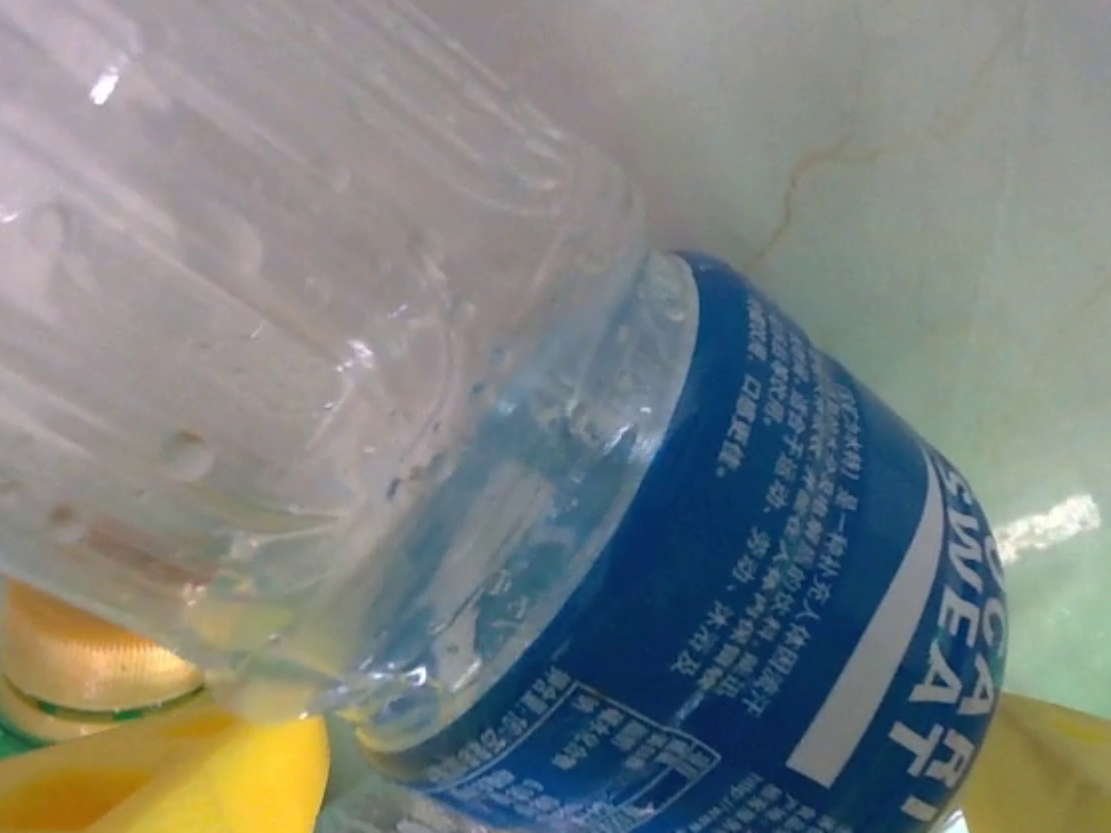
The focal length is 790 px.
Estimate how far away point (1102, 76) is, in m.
0.096
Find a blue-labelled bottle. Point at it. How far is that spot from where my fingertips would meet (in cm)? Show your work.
Where the fingertips would meet: at (643, 728), depth ≈ 9.4 cm
Blue-labelled bottle: at (370, 418), depth ≈ 7.6 cm
Forward = object depth - fingertip depth = 7.6 - 9.4 = -1.8 cm
Right of the fingertips ≈ -2.7 cm
Down from the fingertips ≈ -3.6 cm
Straight-line distance = √(forward² + right² + down²) = √((-1.8)² + (-2.7)² + (-3.6)²) = 4.8 cm
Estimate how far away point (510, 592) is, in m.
0.069
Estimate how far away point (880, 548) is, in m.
0.076
